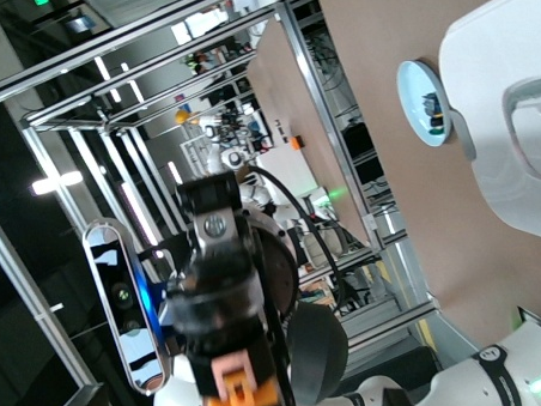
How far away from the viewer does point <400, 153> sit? around 50 in
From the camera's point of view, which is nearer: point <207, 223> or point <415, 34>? point <207, 223>
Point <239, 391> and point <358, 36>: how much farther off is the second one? around 41 in
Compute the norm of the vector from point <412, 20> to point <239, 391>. around 35 in
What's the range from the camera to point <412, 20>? around 35 in
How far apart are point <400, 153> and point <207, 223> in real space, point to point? around 45 in
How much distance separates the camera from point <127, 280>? around 11 in
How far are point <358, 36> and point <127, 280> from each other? around 42 in
